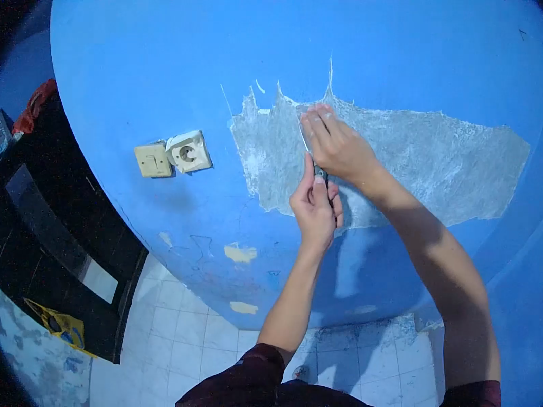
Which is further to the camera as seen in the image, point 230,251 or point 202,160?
point 230,251

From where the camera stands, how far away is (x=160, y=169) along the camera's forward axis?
40.4cm

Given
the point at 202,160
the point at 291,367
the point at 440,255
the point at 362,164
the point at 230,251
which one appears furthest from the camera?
the point at 291,367

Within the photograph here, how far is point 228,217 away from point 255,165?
174 mm

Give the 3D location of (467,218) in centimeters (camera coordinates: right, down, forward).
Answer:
(68.7, 4.9, 49.1)

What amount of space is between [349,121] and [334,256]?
0.43 meters

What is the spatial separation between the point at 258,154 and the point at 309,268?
0.751ft

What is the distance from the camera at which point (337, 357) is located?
3.723 ft

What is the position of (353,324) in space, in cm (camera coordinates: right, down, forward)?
(59.3, 89.9, 126.7)

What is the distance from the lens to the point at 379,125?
0.33m

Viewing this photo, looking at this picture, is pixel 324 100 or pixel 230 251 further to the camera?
pixel 230 251

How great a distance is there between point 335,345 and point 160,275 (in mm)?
1741

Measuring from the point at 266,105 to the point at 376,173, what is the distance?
0.21 m

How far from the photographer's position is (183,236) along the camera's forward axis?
0.59 m

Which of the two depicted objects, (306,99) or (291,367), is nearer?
(306,99)

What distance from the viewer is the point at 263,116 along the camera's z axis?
1.119ft

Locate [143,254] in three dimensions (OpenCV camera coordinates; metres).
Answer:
(-1.449, 0.553, 1.976)

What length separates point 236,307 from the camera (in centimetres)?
97.3

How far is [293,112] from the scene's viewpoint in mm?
332

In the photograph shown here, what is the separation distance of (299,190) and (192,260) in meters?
0.54

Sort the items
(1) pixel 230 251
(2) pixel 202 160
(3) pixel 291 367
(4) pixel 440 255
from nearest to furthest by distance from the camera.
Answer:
(4) pixel 440 255 < (2) pixel 202 160 < (1) pixel 230 251 < (3) pixel 291 367

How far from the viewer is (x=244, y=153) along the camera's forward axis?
0.39 metres

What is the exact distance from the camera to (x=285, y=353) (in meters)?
0.31
